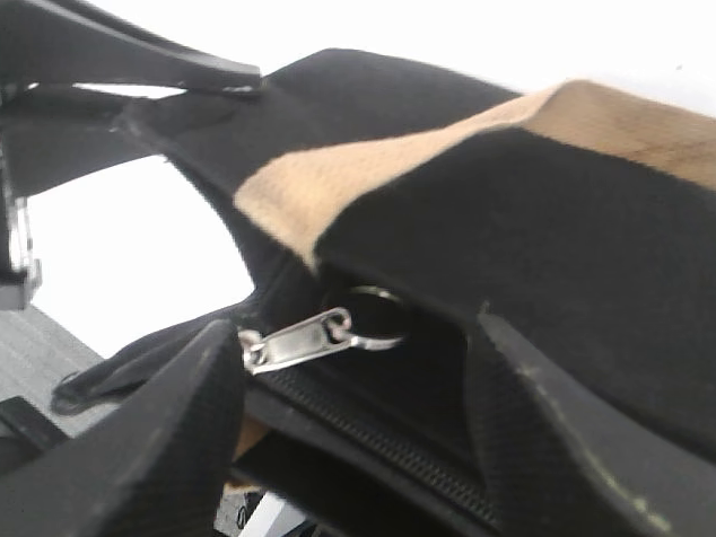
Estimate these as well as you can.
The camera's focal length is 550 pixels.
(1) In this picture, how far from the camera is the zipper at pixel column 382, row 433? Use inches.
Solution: 5.3 in
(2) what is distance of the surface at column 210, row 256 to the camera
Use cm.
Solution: 37.6 cm
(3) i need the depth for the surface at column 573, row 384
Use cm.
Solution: 9.0 cm
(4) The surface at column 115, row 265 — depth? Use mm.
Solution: 419 mm
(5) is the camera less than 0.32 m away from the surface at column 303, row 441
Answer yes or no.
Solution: yes
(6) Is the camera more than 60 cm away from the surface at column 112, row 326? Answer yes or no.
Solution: no
